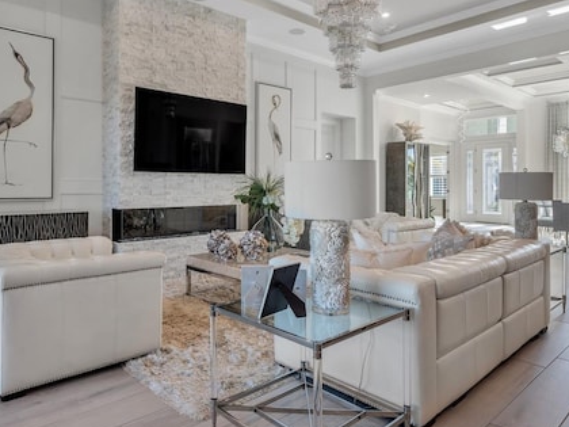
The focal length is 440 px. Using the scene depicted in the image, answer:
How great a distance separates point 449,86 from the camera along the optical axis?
8402 mm

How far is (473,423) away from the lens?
2162 mm

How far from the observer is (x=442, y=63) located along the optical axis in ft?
23.7

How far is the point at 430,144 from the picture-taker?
31.2 feet

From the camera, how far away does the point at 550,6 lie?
17.6 feet

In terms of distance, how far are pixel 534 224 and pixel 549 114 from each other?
28.0 ft

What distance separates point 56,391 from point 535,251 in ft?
10.4

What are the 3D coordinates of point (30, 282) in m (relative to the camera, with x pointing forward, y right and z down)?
(2.19, -1.31, 0.35)

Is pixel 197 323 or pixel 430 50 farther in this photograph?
pixel 430 50

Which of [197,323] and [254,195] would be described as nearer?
[197,323]

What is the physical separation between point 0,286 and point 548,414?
9.05ft

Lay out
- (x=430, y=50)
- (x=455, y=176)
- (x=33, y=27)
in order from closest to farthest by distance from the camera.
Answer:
(x=33, y=27), (x=430, y=50), (x=455, y=176)

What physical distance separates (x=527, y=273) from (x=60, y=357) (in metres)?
2.95

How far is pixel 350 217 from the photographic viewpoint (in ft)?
6.09

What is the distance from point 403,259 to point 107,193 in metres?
3.41

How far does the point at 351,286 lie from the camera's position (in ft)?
7.35

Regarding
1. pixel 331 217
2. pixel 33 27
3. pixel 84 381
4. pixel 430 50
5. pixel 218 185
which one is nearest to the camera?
pixel 331 217

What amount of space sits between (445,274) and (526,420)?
77 centimetres

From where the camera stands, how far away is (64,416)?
2090mm

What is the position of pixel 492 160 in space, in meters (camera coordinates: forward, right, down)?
(12.29, 5.59, -1.45)

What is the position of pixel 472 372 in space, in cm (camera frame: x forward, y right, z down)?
(241, 97, 82)

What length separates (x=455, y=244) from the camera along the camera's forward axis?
293cm

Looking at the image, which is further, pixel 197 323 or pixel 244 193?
pixel 244 193
